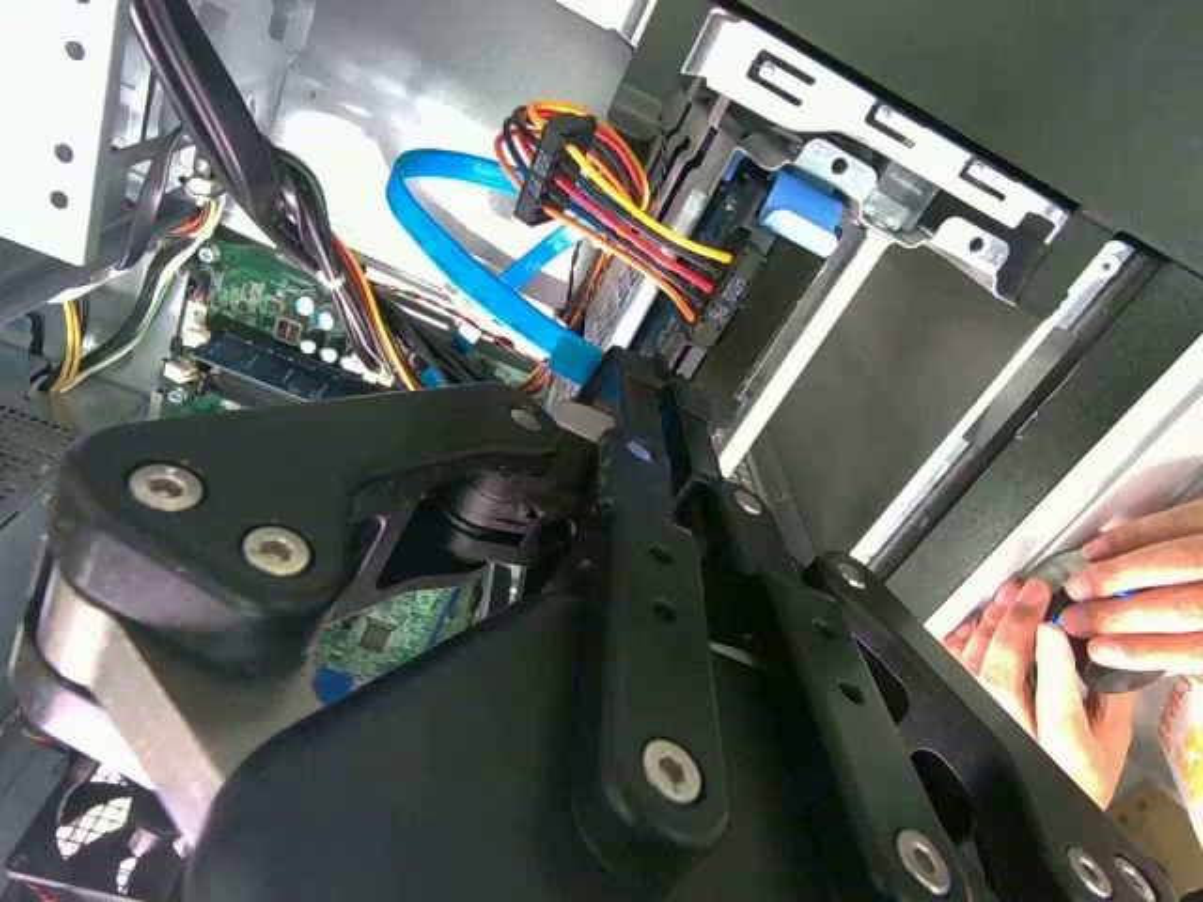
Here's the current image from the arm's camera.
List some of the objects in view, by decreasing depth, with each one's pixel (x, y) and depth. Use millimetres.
green circuit board: [367, 645], 414 mm
green circuit board: [177, 401], 335 mm
black computer fan: [100, 835], 318 mm
green circuit board: [249, 286], 310 mm
multicolored wire bundle: [78, 363], 309 mm
green circuit board: [506, 373], 285 mm
black cable bundle: [437, 348], 271 mm
multicolored wire bundle: [333, 264], 245 mm
black cable bundle: [153, 192], 223 mm
black cable bundle: [273, 186], 203 mm
multicolored wire bundle: [602, 192], 161 mm

